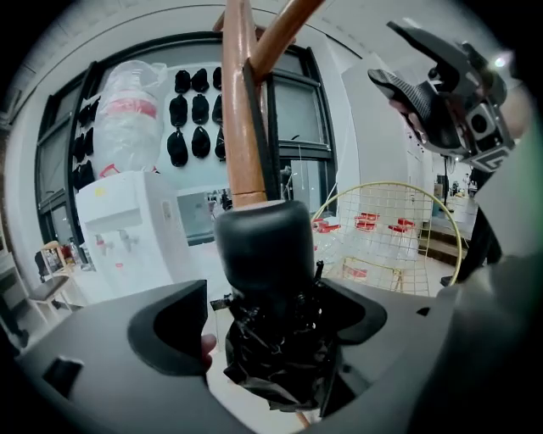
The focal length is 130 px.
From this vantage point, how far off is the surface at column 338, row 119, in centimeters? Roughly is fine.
Approx. 100 cm
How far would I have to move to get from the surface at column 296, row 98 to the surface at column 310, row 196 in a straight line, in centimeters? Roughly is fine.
Approx. 106 cm
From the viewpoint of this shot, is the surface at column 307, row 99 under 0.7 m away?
Nope
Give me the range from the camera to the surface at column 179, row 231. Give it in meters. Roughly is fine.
Approx. 0.47 m
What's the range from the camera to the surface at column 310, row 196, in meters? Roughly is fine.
Approx. 1.40 m
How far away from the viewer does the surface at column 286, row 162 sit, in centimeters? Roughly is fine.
Approx. 118 cm
